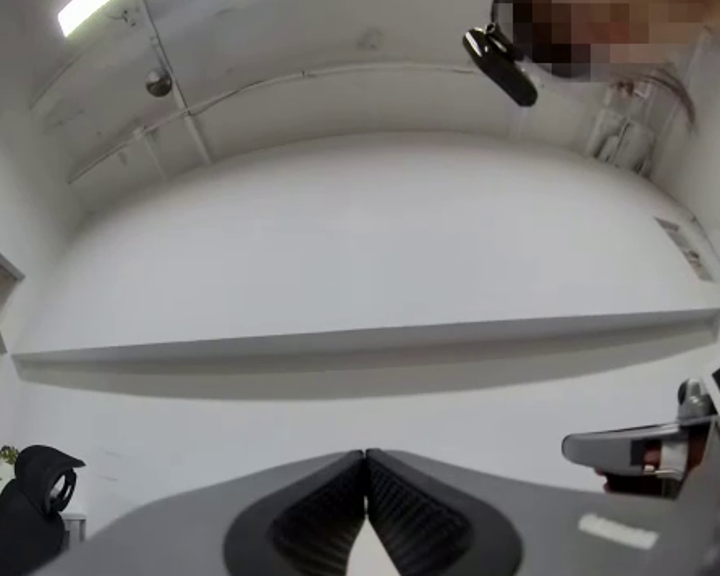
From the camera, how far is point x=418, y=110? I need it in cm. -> 159.4 centimeters.
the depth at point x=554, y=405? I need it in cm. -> 60.0 centimeters.
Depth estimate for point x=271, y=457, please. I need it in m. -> 0.577 meters.
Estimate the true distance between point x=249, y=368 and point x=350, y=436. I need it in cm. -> 42.8 centimeters.
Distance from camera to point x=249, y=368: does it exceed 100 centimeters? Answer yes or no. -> No.
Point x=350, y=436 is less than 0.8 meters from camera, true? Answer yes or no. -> Yes.
